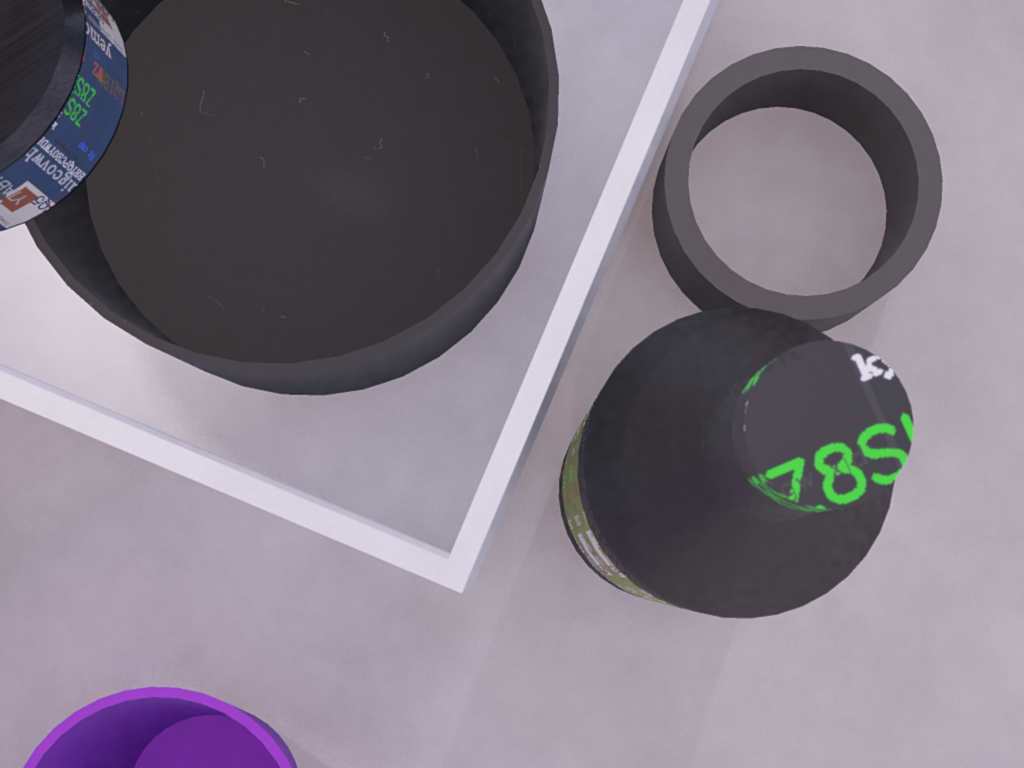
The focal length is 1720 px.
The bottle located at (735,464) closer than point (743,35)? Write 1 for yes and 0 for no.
1

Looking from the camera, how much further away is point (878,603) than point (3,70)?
about 13.1 centimeters

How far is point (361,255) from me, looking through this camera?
about 60.5 centimeters

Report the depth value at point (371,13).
about 61.4 centimeters

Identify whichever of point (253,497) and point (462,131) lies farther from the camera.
point (462,131)

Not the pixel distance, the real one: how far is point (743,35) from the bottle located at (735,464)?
about 32.7 centimeters

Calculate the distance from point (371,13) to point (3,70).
about 17.6 centimeters

